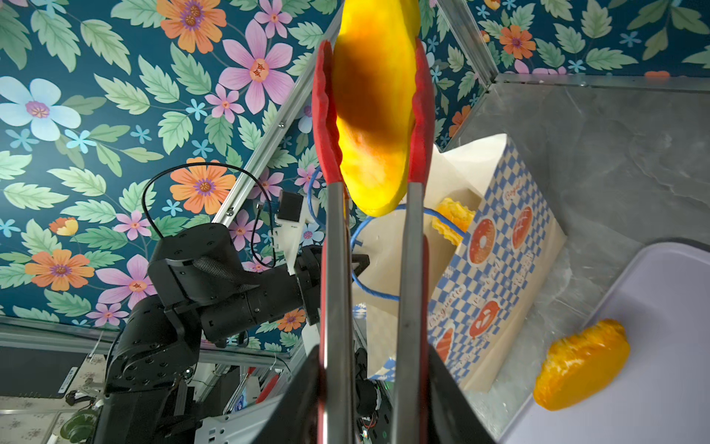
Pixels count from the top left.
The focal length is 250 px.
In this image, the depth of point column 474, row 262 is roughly 26.5 cm.
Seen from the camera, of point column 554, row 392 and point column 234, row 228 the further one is point column 234, row 228.
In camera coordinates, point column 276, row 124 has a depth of 50.8 cm.
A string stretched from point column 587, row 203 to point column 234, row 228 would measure 71.3 cm.
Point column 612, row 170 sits 40.7 cm from the camera.
